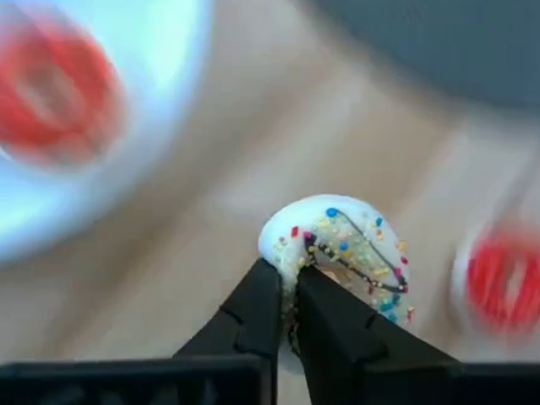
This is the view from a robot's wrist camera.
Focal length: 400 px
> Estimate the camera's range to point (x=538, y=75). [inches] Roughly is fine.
It's roughly 9in from the lens.
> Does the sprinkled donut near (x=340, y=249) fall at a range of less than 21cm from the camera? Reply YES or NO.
YES
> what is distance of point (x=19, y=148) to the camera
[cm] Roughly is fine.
Point (x=19, y=148) sits about 12cm away.
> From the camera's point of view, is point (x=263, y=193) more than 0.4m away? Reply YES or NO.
NO
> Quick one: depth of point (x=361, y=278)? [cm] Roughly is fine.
Roughly 11cm.
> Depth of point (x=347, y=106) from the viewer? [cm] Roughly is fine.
About 19cm.
